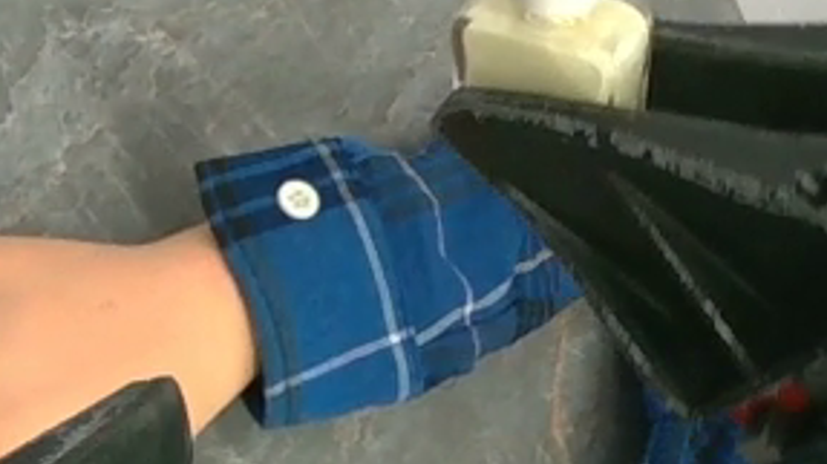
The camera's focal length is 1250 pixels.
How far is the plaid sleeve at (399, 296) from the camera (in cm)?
39.4
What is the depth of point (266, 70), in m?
0.445
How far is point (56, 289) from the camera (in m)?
0.318
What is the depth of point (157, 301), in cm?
33.2
